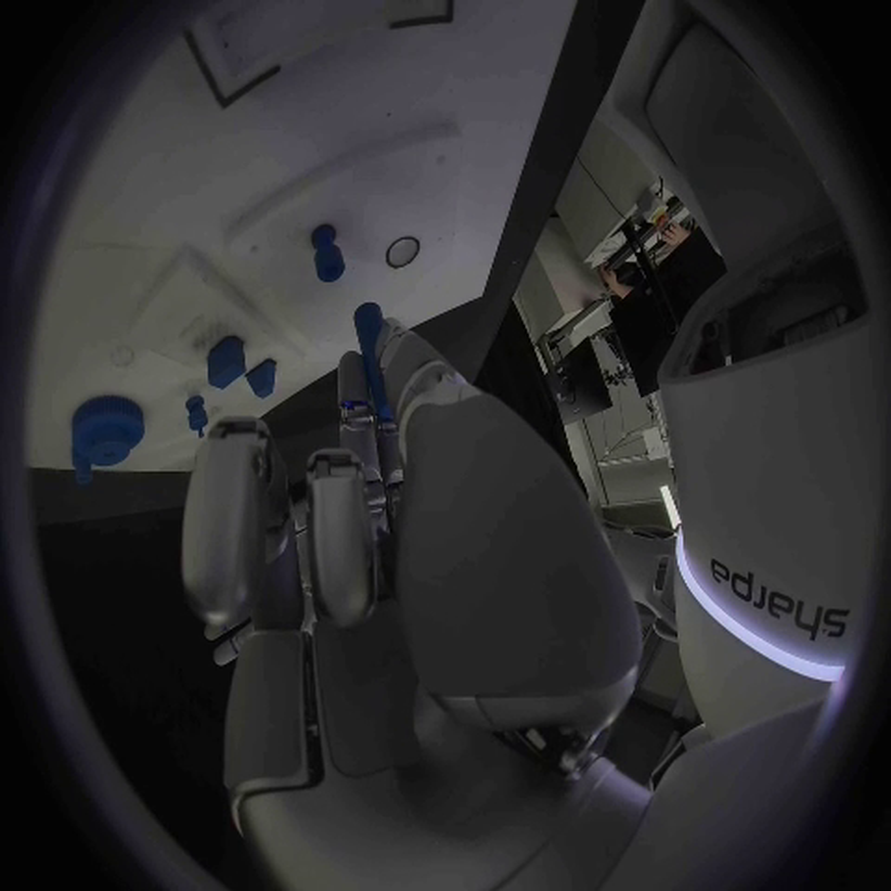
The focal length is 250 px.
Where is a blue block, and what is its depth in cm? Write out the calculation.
Pixel: (227, 361)
Edges: (226, 338), (226, 387)
Apparent size = 387 - 338 = 49 px
Actual size ≈ 2.3 cm
Distance from the camera = focal length · actual size / apparent size = 250 · 2.3 / 49 = 11.7 cm
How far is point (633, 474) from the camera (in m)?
3.103
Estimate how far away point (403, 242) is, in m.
0.127
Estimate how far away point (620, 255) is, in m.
0.756
